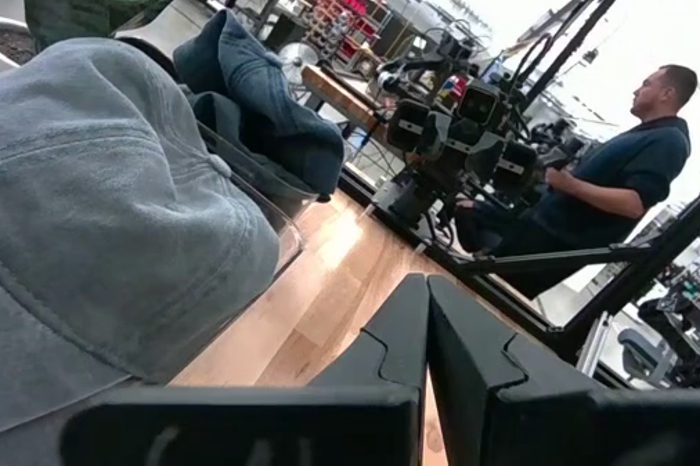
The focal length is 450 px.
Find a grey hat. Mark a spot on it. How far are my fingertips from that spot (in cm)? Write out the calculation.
Where the fingertips would meet: pixel (432, 300), depth: about 11.0 cm
Grey hat: pixel (112, 246), depth: about 17.9 cm
Ahead = object depth - fingertip depth = 17.9 - 11.0 = 6.9 cm
Right of the fingertips: about -12.2 cm
Down from the fingertips: about -0.9 cm
Straight-line distance = sqrt(ahead^2 + right^2 + down^2) = sqrt(6.9^2 + (-12.2)^2 + (-0.9)^2) = 14.0 cm
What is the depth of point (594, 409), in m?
0.038
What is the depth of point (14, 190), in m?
0.168
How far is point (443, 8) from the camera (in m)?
3.942
